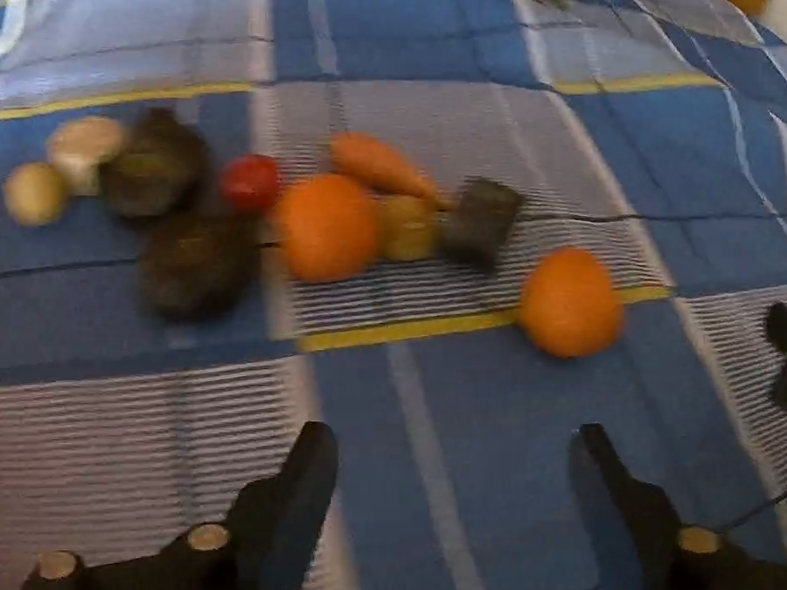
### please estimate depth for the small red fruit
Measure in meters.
0.20 m

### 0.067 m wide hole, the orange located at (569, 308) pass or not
yes

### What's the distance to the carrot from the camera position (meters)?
0.23 m

